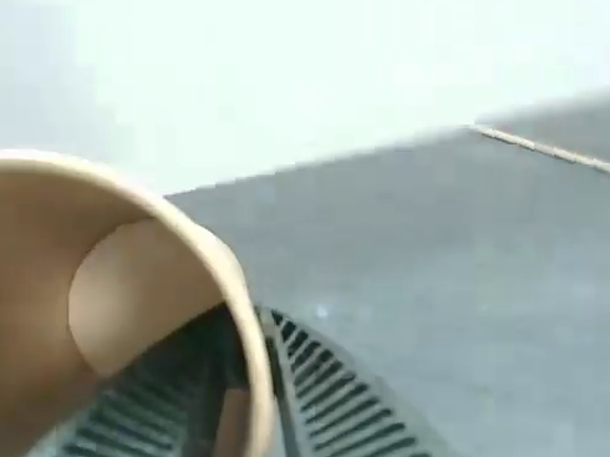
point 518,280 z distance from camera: 37.8cm
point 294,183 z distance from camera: 43.3cm
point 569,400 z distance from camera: 33.8cm
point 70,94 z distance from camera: 33.8cm
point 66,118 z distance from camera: 35.5cm
